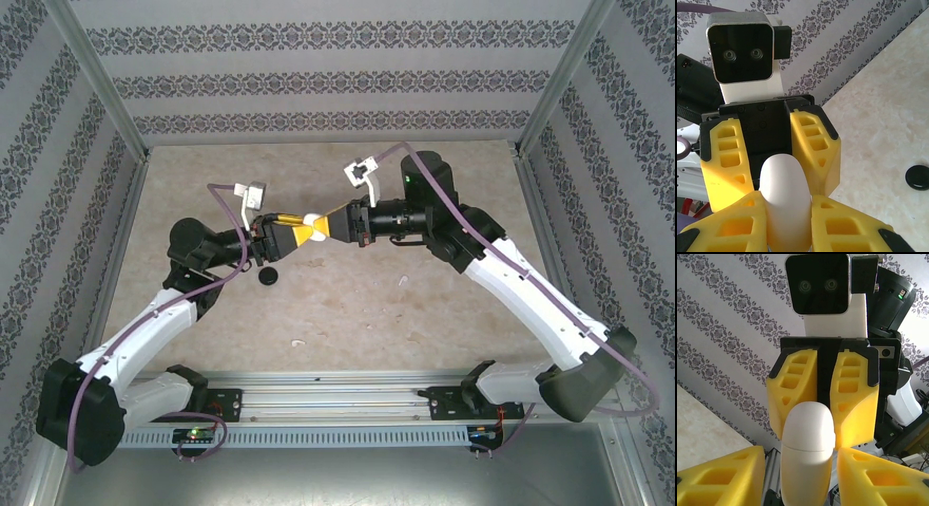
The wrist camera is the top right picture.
Tool tip up/down in camera frame to the case located at (783, 202) - Up
depth to the case located at (783, 202) - 8 cm
